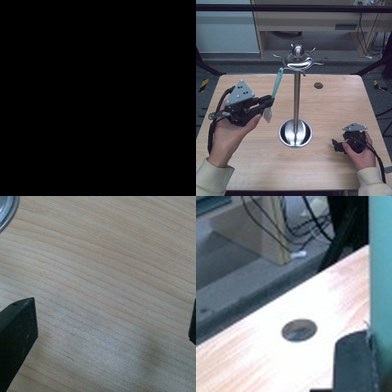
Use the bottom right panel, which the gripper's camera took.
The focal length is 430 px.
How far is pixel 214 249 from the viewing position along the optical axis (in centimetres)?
223.0

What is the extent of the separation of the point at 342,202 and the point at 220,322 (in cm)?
65.9

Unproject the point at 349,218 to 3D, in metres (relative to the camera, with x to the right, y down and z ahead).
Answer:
(0.194, -0.253, 1.470)

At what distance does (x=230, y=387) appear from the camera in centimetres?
52.5

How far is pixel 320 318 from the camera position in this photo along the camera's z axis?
1.999 ft

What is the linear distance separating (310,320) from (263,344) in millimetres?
76

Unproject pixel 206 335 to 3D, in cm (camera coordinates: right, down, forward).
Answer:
(-32.6, 16.4, 166.4)

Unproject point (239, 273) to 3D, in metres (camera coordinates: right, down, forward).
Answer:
(-0.237, -0.088, 2.005)

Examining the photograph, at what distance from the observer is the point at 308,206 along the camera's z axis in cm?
215.5

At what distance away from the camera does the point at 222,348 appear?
1.932 ft

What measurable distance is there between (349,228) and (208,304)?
0.699m

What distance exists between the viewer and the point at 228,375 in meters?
0.543

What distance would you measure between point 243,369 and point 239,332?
7.8cm

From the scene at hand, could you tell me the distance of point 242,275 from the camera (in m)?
1.992

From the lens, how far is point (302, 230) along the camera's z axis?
222.8 cm

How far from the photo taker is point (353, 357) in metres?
0.093
